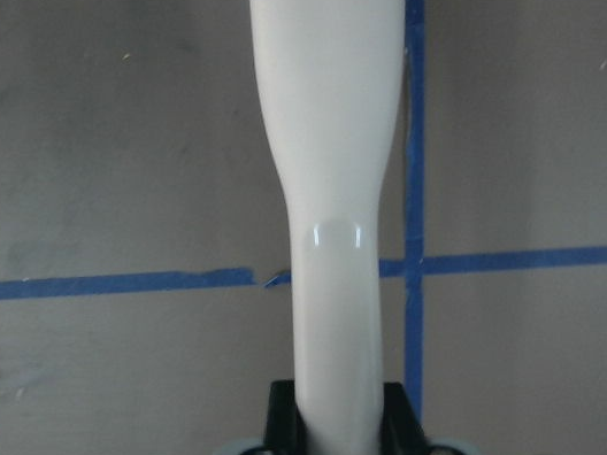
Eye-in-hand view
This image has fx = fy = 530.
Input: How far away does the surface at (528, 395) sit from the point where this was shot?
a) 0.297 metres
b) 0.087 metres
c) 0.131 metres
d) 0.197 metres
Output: a
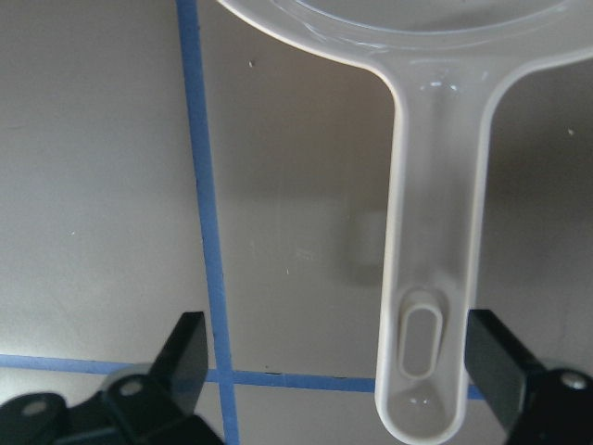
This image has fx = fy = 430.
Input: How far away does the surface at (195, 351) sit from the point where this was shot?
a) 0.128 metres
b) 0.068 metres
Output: a
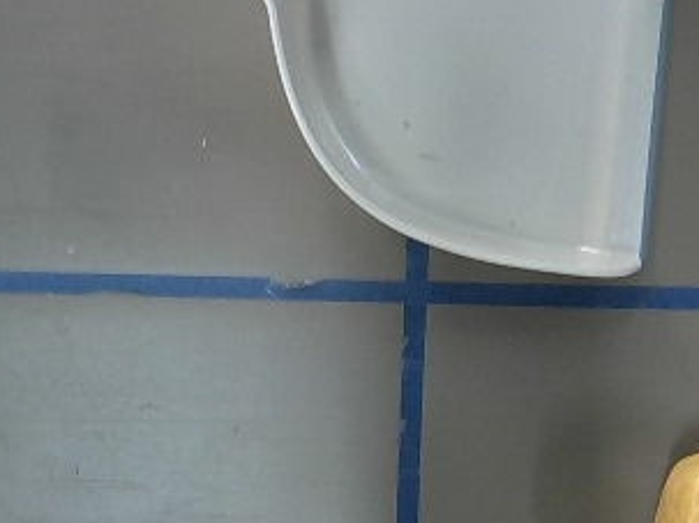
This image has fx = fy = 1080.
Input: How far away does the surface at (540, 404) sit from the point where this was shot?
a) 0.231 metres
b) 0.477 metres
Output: b
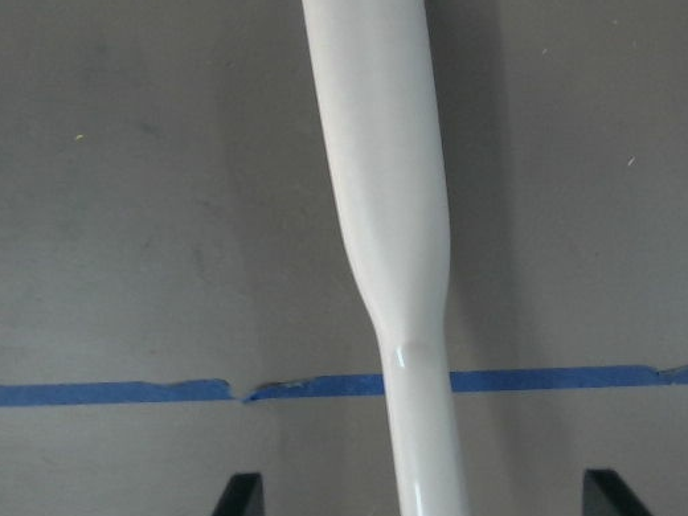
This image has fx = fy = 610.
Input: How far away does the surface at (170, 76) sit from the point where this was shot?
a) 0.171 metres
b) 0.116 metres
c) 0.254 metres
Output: c
